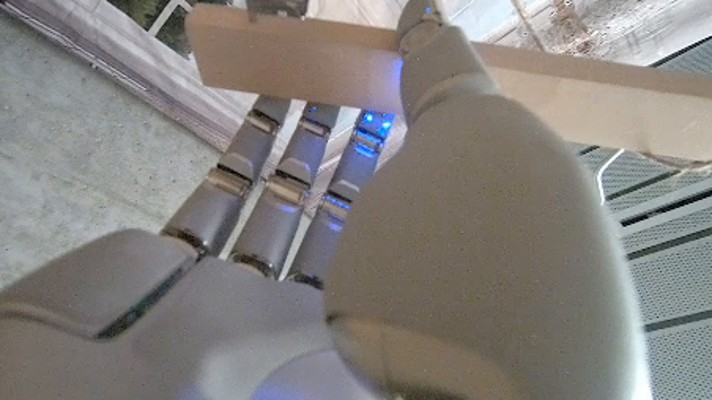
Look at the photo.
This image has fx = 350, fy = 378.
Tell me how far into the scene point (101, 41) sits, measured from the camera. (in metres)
0.545 m.
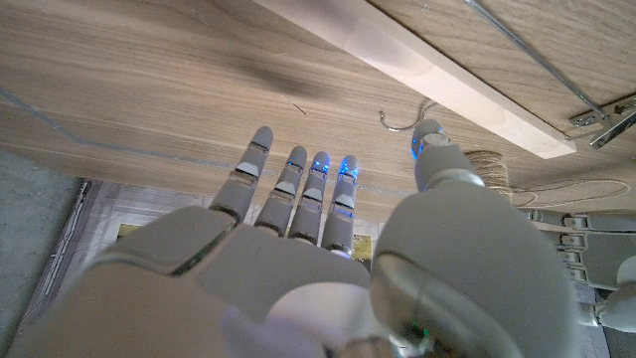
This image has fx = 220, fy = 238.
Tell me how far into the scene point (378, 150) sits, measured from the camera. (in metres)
0.321 m.
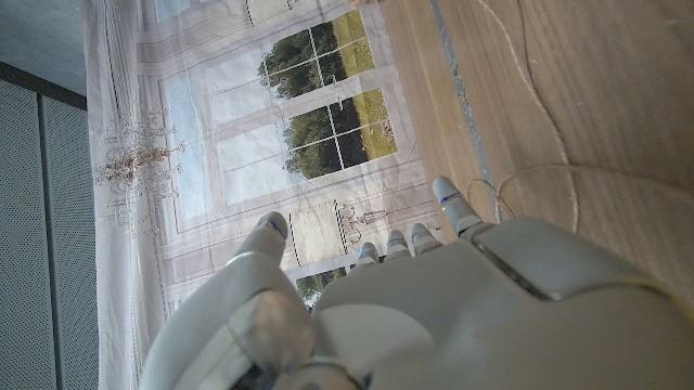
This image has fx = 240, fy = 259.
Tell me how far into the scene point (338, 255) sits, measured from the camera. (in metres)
0.513 m.
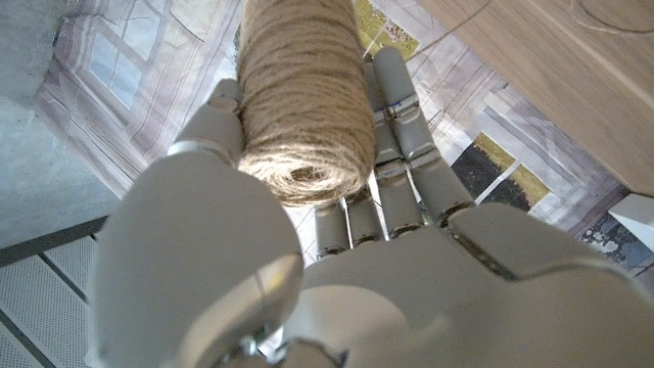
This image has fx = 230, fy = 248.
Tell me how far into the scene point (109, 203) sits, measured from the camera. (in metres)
1.305 m.
